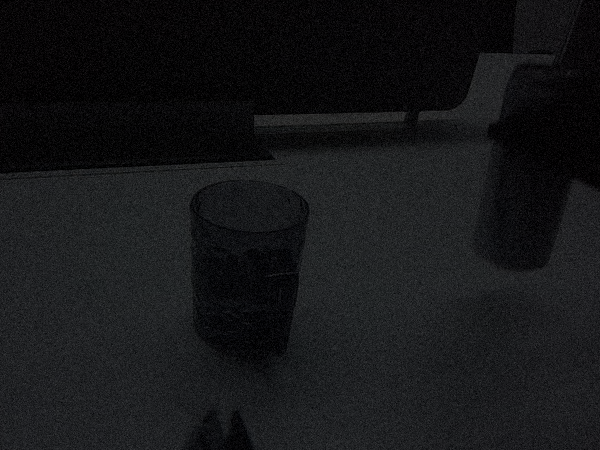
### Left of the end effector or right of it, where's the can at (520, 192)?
Right

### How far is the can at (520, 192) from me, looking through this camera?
342 mm

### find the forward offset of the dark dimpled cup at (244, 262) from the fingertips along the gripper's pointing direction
180 mm

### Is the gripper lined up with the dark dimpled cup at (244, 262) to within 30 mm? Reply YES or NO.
NO

